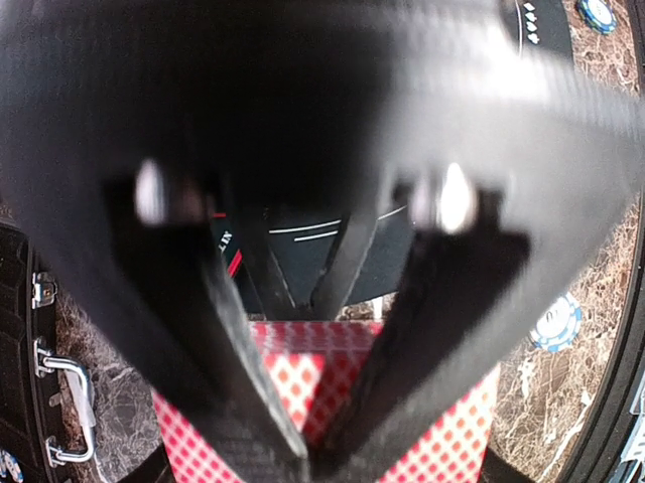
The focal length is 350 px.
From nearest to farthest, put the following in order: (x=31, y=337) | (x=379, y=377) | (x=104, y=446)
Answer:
(x=379, y=377), (x=31, y=337), (x=104, y=446)

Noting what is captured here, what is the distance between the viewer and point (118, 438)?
0.727 feet

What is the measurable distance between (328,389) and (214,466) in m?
0.03

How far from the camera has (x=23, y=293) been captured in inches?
7.37

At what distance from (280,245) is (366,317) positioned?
6.8 cm

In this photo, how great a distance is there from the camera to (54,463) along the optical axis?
19.9 centimetres

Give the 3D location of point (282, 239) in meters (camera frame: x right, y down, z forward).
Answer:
(-0.019, -0.002, 0.207)

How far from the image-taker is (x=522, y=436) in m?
0.20

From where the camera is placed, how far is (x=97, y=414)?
222 millimetres

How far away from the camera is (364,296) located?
20.5 cm

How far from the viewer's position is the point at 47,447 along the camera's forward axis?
19.5 centimetres

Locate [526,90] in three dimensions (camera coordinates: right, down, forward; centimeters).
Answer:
(2.4, -1.7, 3.1)

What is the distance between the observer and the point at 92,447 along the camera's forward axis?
215 mm

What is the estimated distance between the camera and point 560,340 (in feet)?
0.60

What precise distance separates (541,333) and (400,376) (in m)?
0.20

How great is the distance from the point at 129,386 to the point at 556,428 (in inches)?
13.16

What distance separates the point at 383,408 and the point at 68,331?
0.28 m

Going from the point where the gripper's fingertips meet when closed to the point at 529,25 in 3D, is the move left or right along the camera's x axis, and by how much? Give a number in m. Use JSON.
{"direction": "right", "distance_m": 0.163}

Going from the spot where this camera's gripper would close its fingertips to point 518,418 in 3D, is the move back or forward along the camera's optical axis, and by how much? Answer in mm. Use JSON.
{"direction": "forward", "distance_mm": 109}

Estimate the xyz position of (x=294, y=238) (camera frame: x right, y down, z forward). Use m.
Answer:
(-0.011, -0.002, 0.207)

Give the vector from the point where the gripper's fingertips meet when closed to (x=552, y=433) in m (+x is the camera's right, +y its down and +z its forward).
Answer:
(0.187, 0.097, 0.107)

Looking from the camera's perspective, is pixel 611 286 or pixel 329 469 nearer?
pixel 329 469

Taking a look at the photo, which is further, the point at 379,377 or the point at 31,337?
the point at 31,337

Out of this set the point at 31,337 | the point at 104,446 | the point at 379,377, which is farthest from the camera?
the point at 104,446

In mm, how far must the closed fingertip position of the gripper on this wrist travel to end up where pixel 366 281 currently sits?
120

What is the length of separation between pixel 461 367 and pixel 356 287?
16.5cm
